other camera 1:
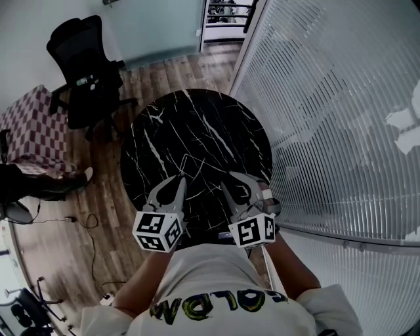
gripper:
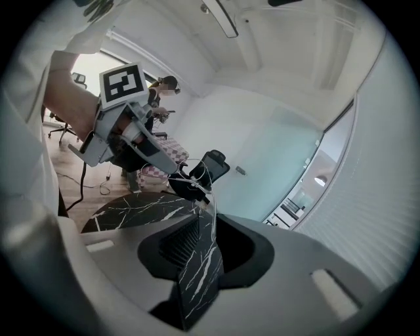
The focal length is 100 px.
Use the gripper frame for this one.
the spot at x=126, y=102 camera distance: 0.1m
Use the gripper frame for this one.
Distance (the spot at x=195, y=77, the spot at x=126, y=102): 3.0m
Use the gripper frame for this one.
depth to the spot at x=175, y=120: 2.7m
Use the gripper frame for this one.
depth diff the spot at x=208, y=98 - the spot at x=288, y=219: 0.8m
